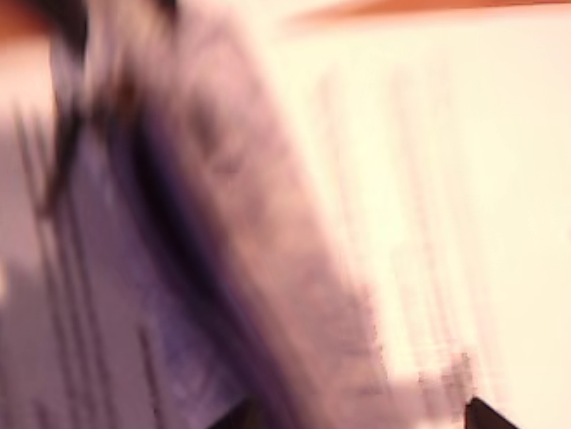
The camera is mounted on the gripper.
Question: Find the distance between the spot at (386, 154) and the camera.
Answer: 10.8 in

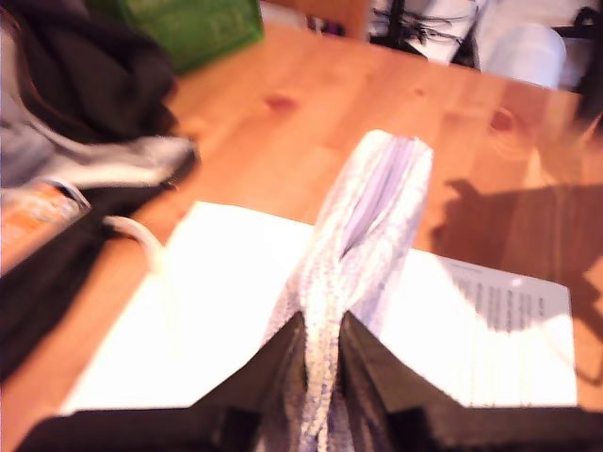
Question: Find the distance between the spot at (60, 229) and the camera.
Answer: 13.4 in

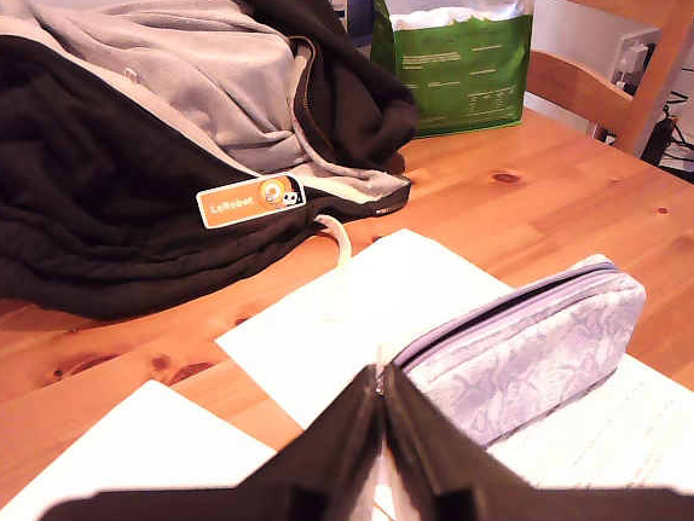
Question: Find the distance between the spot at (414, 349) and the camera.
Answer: 11.5 in

